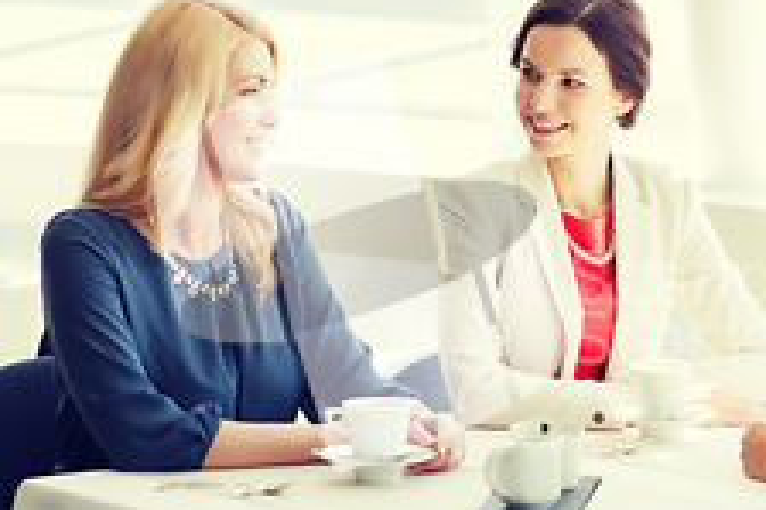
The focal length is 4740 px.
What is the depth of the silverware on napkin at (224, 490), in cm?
492.7
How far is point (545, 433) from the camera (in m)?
4.86
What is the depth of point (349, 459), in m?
4.98
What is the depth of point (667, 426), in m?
5.11
